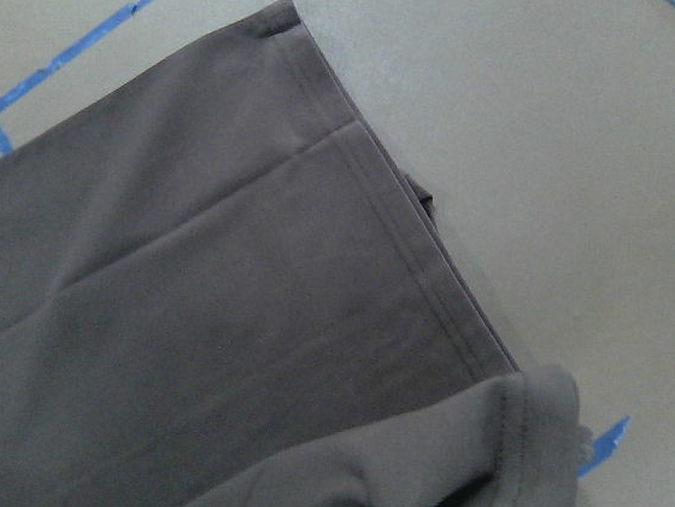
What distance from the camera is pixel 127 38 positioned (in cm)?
38.5

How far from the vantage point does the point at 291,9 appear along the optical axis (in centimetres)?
36.9

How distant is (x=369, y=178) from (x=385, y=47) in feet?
0.288

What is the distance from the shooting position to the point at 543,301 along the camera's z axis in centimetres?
30.6

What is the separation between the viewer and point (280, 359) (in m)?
0.321

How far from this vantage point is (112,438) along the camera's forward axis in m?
0.328

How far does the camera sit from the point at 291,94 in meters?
0.355

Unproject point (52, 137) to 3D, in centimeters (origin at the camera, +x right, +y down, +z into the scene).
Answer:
(-19.2, -7.8, 37.6)

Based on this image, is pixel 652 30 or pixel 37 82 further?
pixel 37 82

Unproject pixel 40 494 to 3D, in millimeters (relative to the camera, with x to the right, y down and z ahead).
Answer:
(-173, 140, 327)

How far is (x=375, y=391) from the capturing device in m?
0.310

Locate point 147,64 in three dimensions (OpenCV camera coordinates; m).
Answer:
(-0.129, -0.128, 0.378)

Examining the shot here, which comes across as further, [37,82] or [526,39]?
[37,82]

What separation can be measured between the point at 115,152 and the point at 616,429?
0.339 meters

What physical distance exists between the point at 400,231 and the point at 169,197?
14.8 centimetres

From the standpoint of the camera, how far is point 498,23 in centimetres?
34.4

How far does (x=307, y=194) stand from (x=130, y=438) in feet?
0.578

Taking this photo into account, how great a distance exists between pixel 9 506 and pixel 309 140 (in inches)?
11.04

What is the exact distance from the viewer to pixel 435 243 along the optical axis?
32.2 centimetres

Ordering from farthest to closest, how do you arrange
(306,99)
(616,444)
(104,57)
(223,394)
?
1. (104,57)
2. (306,99)
3. (223,394)
4. (616,444)

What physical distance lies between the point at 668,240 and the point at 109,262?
0.328 metres

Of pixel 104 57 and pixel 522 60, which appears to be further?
pixel 104 57

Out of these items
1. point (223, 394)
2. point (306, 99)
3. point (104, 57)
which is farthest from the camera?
point (104, 57)
